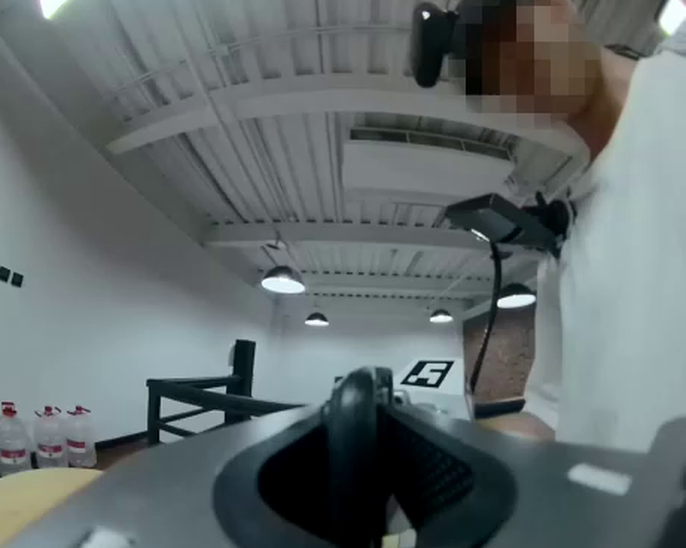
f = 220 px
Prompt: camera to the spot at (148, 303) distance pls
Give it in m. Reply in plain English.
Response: Seen from the camera, the spot at (148, 303) lies at a depth of 1.82 meters.

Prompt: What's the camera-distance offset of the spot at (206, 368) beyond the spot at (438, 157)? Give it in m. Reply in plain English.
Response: Relative to the spot at (438, 157), the spot at (206, 368) is further back by 1.11 meters.

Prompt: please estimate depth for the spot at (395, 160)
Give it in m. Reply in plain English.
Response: The spot at (395, 160) sits 1.61 meters from the camera.

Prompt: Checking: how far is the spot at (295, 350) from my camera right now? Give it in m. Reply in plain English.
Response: The spot at (295, 350) is at a depth of 4.47 meters.

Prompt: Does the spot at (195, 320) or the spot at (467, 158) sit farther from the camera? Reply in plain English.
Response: Of the spot at (195, 320) and the spot at (467, 158), the one farther from the camera is the spot at (195, 320).

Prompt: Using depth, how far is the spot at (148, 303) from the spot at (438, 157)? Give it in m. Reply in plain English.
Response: The actual distance between the spot at (148, 303) and the spot at (438, 157) is close to 2.89 meters.

